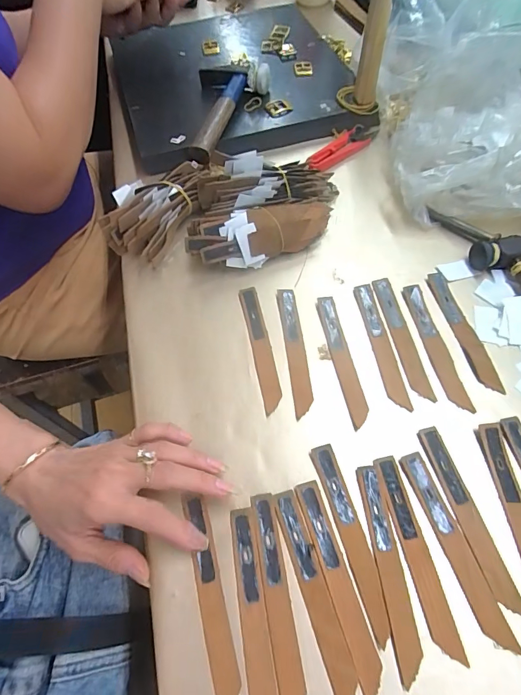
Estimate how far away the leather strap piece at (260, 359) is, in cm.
34.2
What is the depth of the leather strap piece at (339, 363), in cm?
33.3
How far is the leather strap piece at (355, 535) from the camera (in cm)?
26.7
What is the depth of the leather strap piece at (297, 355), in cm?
33.8
